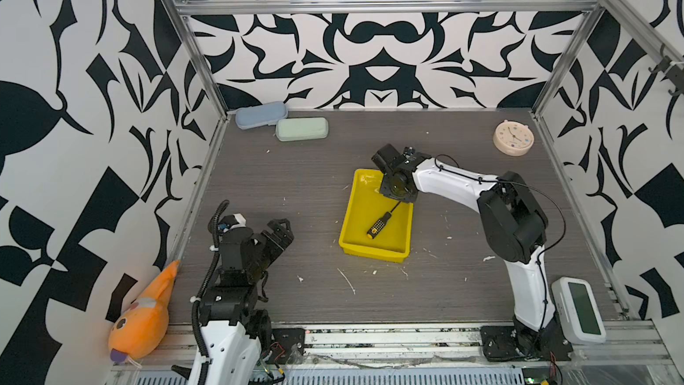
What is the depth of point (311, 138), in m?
1.13
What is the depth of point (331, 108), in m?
1.28
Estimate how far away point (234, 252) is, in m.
0.60
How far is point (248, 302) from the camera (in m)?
0.58
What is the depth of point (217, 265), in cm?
61.2
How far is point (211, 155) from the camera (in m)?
1.18
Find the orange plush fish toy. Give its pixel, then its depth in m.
(136, 332), 0.696 m
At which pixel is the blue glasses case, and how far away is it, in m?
(254, 116), 1.190 m
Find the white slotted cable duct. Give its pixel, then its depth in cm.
(468, 381), 71.4 cm
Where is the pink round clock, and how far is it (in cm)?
(511, 138), 112.1 cm
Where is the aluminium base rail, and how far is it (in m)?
(326, 345), 0.765 m
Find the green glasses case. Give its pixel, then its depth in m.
(293, 128), 1.143 m
